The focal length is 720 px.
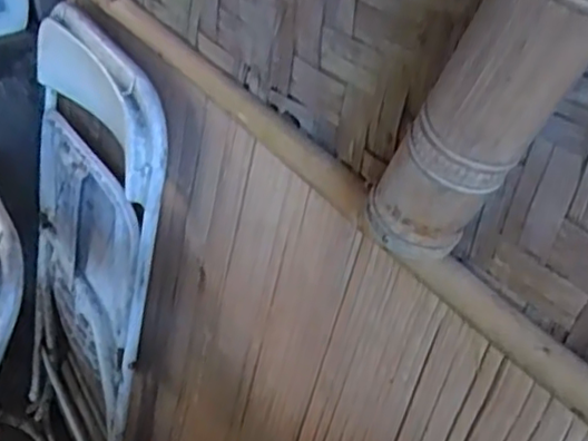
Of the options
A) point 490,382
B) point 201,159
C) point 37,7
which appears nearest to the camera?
point 490,382

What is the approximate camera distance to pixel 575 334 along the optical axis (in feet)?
1.735

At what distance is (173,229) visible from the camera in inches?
40.69

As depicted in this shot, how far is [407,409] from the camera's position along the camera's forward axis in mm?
682

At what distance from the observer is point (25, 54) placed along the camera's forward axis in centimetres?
123.8

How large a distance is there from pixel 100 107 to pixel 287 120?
43.0 centimetres

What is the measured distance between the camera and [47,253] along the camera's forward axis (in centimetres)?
132.3

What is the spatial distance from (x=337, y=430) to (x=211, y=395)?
0.912ft

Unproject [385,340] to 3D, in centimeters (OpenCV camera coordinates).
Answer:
(8.8, 11.4, 68.8)

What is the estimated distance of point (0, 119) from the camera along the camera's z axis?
127.9cm

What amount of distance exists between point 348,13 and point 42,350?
1134 millimetres

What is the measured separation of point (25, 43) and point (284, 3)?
0.663 metres

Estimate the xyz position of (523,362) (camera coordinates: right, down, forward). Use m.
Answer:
(0.174, 0.108, 0.546)

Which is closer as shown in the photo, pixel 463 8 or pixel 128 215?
pixel 463 8

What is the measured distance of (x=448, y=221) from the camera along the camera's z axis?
1.761 feet

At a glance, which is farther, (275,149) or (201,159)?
(201,159)

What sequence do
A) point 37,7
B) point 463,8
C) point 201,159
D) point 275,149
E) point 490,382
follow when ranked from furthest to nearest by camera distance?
1. point 37,7
2. point 201,159
3. point 275,149
4. point 490,382
5. point 463,8

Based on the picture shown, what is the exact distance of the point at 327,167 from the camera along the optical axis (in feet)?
2.346

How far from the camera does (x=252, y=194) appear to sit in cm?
86.2

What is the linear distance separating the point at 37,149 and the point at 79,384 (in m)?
0.513

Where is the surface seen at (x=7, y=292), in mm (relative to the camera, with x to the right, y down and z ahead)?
(-361, 91, 902)

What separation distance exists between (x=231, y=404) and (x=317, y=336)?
0.230 m

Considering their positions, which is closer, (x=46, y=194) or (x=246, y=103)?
(x=246, y=103)
